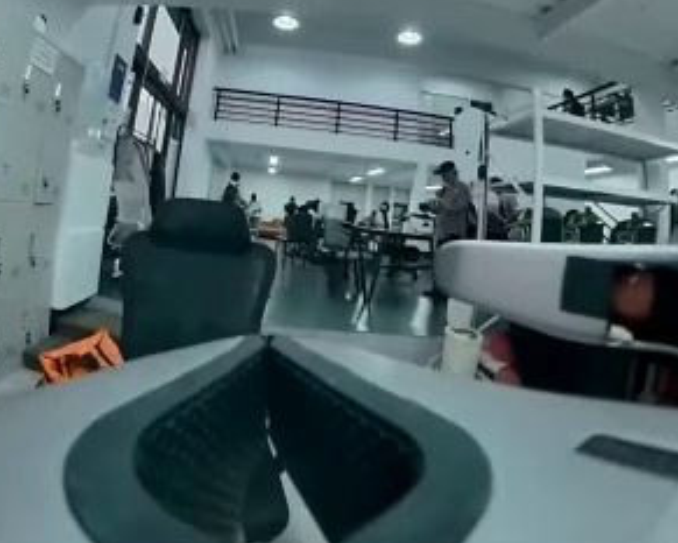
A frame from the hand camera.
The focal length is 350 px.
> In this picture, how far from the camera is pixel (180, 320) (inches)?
It's 41.9 in away.
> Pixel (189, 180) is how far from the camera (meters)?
I'd say 4.963 m.
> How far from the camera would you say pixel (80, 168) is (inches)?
68.7 in from the camera.
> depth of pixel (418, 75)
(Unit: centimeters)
About 538.2 cm.
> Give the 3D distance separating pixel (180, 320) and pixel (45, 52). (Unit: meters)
About 1.549 m, straight-line.
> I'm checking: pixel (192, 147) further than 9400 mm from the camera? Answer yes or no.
No.
